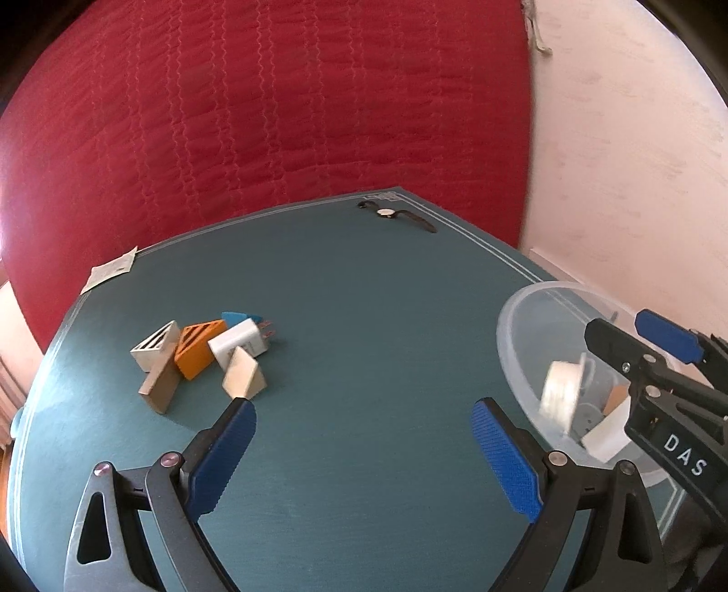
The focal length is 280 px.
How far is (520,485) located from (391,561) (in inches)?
4.02

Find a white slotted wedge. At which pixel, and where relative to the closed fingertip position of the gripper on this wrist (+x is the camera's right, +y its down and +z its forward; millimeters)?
(155, 349), offset (-189, -10, 69)

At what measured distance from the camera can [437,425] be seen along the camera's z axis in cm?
18.2

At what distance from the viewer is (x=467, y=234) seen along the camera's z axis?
42.2 cm

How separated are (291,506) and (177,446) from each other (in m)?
0.102

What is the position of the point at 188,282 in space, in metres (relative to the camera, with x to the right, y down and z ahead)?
(-0.257, -0.056, 0.344)

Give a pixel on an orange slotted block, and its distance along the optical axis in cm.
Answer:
(198, 349), 21.0 cm

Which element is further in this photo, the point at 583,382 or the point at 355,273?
the point at 355,273

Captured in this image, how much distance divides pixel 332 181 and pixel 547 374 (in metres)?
0.575

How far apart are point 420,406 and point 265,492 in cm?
12.2

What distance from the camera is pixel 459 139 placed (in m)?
0.610

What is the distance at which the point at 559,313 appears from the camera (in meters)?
0.256

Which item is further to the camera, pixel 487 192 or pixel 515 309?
pixel 487 192

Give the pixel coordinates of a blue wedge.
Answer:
(239, 317)

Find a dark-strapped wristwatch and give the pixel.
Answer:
(396, 214)

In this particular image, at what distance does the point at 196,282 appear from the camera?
13.34 inches

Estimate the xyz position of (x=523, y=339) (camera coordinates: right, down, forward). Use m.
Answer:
(0.144, 0.017, 0.230)

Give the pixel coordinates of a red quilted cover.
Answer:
(273, 114)

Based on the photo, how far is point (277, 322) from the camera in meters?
0.270

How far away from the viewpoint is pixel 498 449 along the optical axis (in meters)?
0.082

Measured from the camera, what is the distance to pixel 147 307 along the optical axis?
30.2 cm

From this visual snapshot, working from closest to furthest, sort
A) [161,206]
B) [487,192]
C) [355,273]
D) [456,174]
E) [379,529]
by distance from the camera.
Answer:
[379,529] → [355,273] → [161,206] → [456,174] → [487,192]

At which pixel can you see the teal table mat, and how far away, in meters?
(364, 283), 0.319 meters
